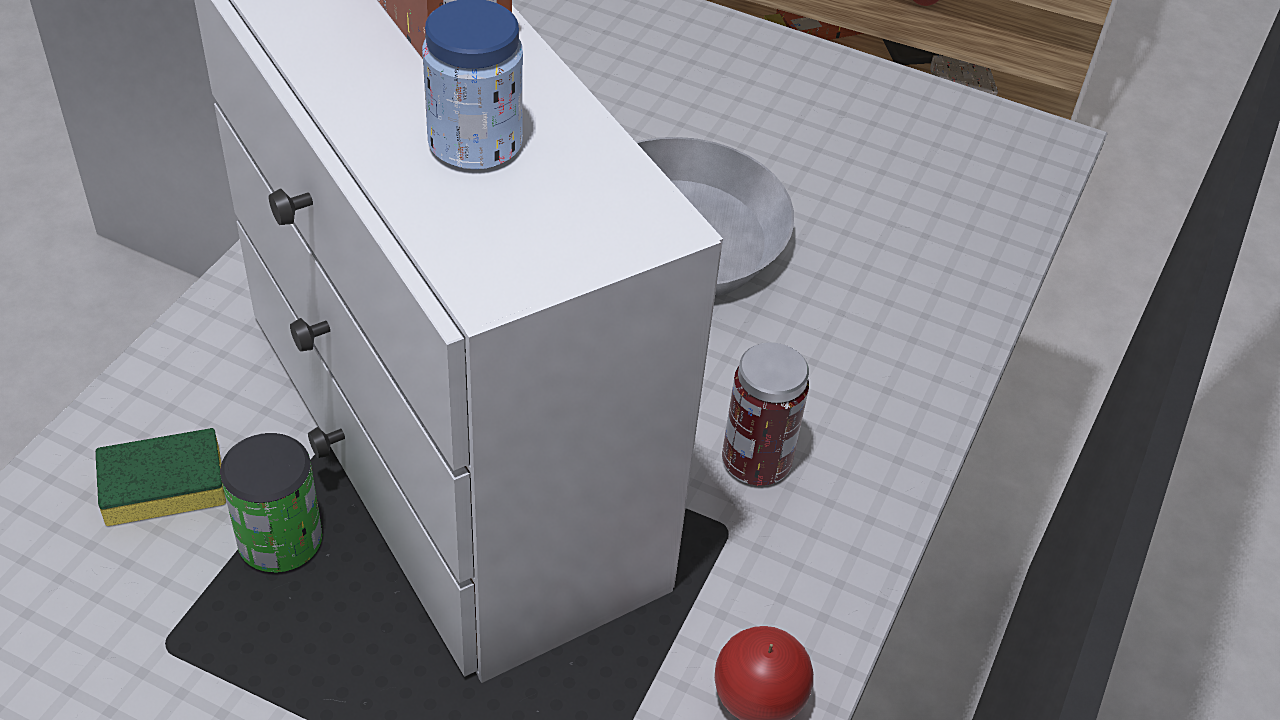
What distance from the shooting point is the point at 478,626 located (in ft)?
3.809

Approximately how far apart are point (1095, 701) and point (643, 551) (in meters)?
0.438

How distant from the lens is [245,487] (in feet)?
3.962

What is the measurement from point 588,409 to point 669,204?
0.155 m

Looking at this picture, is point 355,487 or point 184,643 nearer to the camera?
point 184,643

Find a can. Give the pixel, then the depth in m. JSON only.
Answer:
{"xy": [272, 502], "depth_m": 1.206}

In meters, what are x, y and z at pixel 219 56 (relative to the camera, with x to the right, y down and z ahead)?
(-0.344, -0.248, 1.198)

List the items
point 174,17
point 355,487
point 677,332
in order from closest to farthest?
point 677,332
point 355,487
point 174,17

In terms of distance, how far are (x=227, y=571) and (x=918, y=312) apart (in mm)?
749

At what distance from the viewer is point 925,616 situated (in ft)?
7.591

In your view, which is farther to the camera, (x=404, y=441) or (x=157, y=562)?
(x=157, y=562)

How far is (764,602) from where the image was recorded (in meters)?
1.297

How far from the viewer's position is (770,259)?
153.1 centimetres

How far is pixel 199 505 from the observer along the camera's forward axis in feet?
4.334

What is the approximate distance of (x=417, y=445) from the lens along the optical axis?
3.537 feet

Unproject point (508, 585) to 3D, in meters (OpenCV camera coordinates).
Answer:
(-0.102, 0.175, 1.140)

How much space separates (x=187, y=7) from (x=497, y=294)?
150.6cm

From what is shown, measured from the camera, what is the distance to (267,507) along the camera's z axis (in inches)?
47.62
